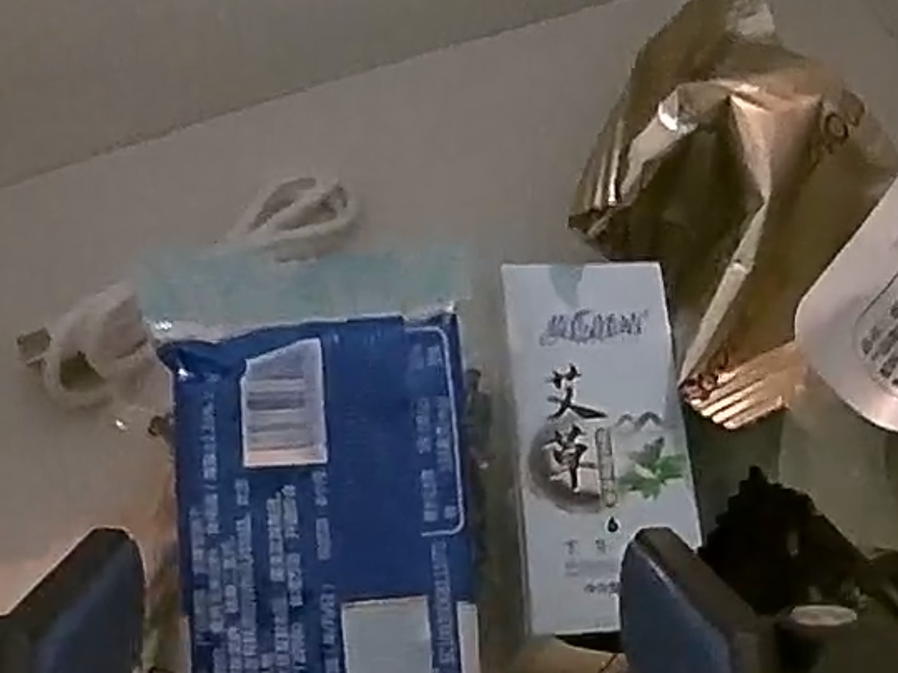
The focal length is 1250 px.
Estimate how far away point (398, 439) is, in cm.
18.0
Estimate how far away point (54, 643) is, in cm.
10.1
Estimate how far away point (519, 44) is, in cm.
29.7
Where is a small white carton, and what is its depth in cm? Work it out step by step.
Location: (604, 459)
Opposite edges: (515, 452), (685, 438)
Size in pixels = √((685 - 515)² + (452 - 438)²) = 171 px
Physical size ≈ 3.0 cm
Depth = focal length × physical size / size in pixels = 1250 × 3.0 / 171 = 21.9 cm
